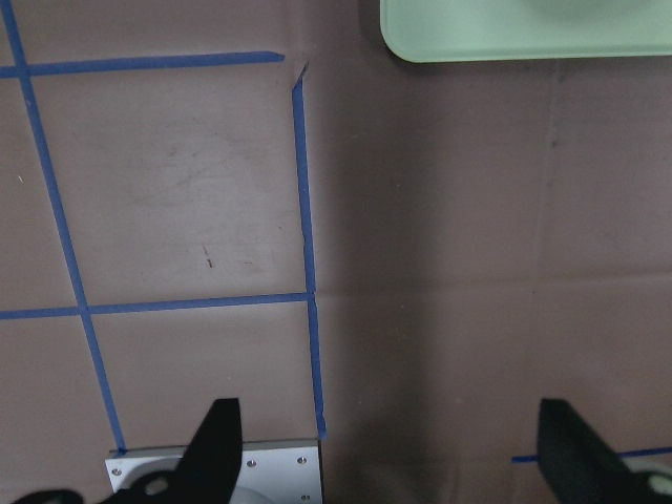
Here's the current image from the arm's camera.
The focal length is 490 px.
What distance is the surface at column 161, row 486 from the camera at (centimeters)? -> The depth is 9.9 cm.
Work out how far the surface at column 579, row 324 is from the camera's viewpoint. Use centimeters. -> About 55.6 cm from the camera.
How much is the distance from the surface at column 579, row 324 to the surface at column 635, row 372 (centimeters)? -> Around 10.7 cm, point to point.
